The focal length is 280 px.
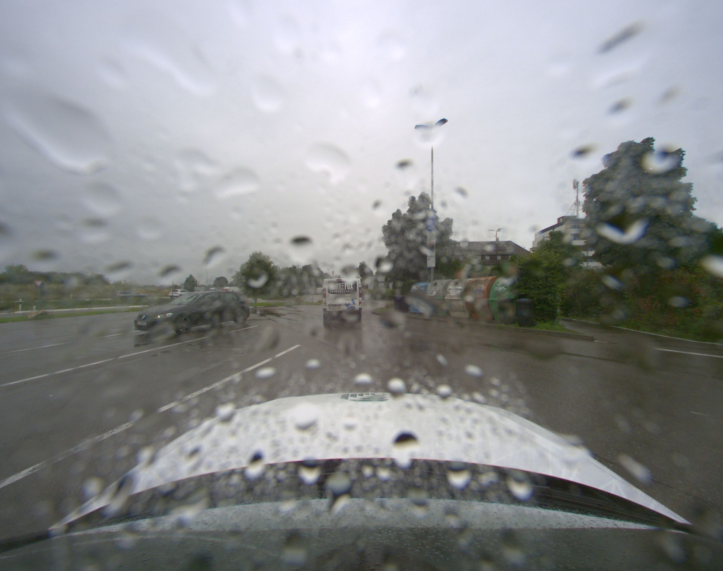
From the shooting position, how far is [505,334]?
27.8ft

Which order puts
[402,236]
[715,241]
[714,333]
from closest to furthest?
[714,333], [402,236], [715,241]

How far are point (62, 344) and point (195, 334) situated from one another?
3352 mm

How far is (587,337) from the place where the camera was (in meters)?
7.55

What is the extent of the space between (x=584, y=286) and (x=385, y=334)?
12319 millimetres

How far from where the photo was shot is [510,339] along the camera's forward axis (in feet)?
25.3

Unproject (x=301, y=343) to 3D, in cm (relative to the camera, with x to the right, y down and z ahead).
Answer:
(-163, 155, 772)

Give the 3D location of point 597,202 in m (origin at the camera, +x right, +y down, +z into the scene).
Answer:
(9.48, -3.30, 11.45)

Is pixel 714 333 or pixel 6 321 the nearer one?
pixel 714 333

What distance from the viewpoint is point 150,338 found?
30.2ft

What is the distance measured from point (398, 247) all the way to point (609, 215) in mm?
10008

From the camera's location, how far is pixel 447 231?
61.8 ft

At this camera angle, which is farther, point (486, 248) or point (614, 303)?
point (486, 248)

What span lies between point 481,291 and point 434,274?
804 cm

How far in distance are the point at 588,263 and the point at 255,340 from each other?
15.4m

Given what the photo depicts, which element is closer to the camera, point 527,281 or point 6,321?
point 527,281

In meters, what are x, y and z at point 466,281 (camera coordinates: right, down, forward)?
(4.56, -0.18, 12.34)

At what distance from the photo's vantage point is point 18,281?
48391 millimetres

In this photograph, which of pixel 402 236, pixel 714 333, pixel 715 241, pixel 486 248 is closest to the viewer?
pixel 714 333

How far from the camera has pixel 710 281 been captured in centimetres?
754

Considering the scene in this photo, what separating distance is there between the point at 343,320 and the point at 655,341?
33.0 feet

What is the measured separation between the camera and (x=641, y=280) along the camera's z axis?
1103 cm

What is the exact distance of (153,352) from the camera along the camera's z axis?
6.93 m
